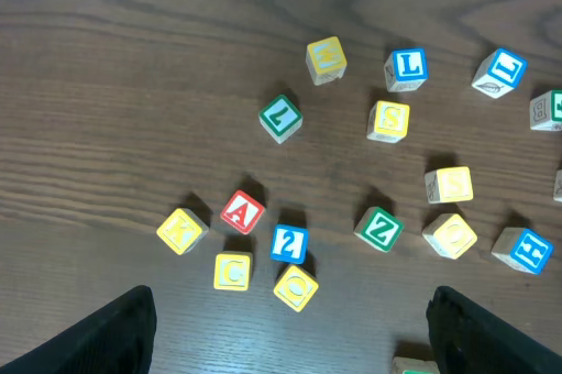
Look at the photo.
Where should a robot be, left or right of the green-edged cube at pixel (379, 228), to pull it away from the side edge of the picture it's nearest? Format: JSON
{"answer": "left"}

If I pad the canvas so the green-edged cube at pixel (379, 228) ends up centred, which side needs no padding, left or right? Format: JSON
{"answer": "left"}

